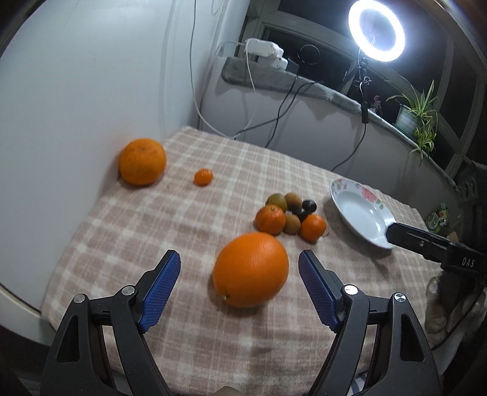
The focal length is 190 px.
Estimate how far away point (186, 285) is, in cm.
16.2
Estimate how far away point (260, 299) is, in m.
0.13
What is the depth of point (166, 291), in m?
0.09
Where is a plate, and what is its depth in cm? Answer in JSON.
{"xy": [361, 209], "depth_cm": 33.3}
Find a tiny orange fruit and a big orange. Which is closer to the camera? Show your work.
Tiny orange fruit: at (313, 227), depth ≈ 23.0 cm
Big orange: at (251, 270), depth ≈ 13.2 cm
Depths: 13.2 < 23.0
Closer to the camera: big orange
